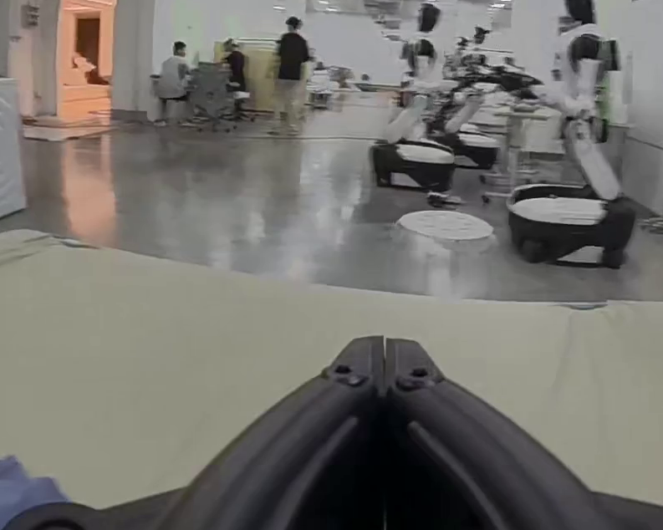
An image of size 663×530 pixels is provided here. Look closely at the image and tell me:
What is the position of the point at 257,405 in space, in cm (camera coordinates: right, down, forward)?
(-11.2, 21.3, 70.5)

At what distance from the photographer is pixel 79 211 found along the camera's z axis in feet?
10.03

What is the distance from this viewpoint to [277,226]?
3102 mm

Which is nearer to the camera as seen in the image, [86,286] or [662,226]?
[86,286]

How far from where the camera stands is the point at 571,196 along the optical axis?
249.7cm

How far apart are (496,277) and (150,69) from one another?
6.39 meters

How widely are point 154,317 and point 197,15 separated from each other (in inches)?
314.86

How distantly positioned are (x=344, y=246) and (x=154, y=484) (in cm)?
231.7

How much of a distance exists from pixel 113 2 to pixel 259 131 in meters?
3.41

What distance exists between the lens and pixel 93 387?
0.69 meters

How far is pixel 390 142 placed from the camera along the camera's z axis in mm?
3916

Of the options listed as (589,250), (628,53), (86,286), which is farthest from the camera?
(628,53)

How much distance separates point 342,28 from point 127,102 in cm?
373.2

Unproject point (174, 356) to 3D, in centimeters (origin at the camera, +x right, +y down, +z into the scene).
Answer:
(-26.9, 16.6, 80.1)

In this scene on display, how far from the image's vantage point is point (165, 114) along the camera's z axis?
22.213 feet

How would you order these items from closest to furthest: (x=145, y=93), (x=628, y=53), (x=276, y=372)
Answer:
(x=276, y=372) → (x=628, y=53) → (x=145, y=93)

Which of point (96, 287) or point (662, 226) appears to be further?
point (662, 226)

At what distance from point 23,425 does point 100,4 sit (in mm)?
8154

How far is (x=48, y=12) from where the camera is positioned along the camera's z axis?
6.37 m

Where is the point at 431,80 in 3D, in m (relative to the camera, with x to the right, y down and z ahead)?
(0.813, -1.481, 3.592)

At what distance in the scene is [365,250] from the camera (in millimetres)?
2748

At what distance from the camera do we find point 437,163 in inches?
148.33
